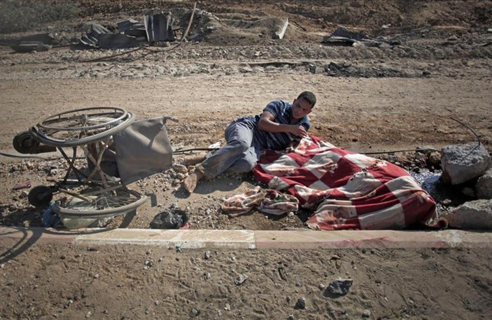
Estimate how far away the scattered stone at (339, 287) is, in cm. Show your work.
Endpoints: (327, 286), (351, 287)
Actual size ≈ 16.9 cm
Apparent size = sqrt((351 - 327)^2 + (287 - 286)^2) = 24 px
Focal length ≈ 370 px
Depth = focal length * actual size / apparent size = 370 * 16.9 / 24 = 260.5 cm
